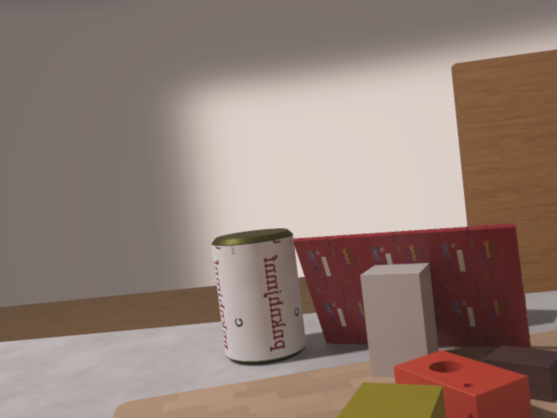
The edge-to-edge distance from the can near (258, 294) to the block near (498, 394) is 141 mm.
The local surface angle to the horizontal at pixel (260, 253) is 90°.
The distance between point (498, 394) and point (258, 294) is 221 mm.
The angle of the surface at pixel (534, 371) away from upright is 0°.
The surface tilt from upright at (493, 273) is 25°.
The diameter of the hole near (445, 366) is 21 mm.
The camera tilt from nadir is 87°.
